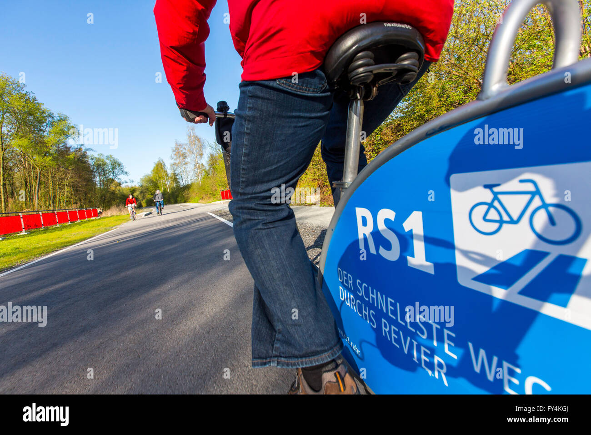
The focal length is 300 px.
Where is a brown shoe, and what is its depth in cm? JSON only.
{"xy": [328, 383], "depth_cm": 60.7}
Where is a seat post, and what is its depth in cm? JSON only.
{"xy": [352, 144], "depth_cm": 72.4}
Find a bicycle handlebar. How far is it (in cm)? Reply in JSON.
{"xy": [196, 114], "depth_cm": 88.1}
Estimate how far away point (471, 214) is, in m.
0.438
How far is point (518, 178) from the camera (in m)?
0.384
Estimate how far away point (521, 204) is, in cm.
38.8
